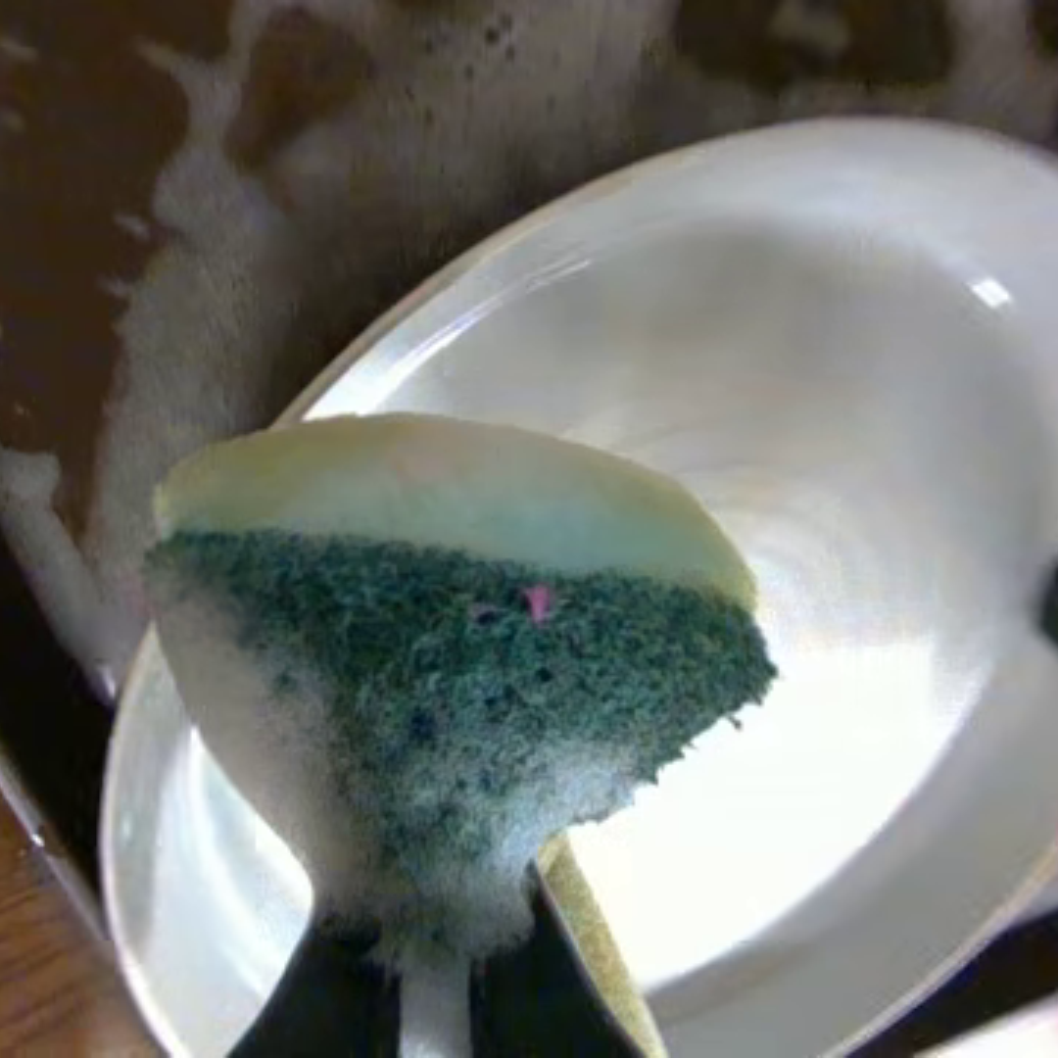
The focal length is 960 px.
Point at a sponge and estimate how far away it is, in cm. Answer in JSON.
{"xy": [454, 598], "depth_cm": 7.7}
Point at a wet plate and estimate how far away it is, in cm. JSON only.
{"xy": [839, 312], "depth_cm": 14.6}
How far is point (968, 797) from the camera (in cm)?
20.7
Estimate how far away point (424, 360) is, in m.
0.132
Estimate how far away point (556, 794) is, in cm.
7.8
